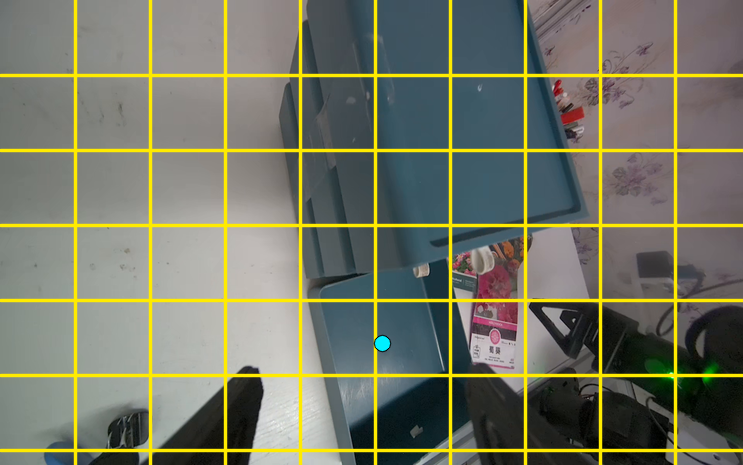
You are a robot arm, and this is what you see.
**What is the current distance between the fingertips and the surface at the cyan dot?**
11.2 inches

